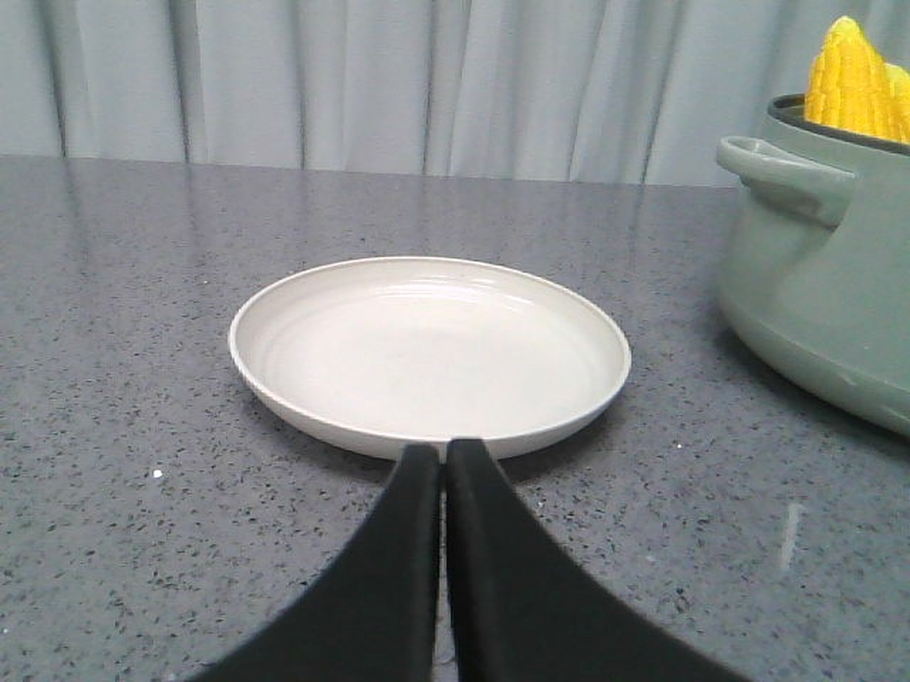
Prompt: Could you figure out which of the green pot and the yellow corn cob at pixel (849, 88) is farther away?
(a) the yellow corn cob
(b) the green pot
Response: a

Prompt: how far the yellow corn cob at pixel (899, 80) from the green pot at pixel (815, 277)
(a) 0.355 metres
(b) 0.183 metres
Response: b

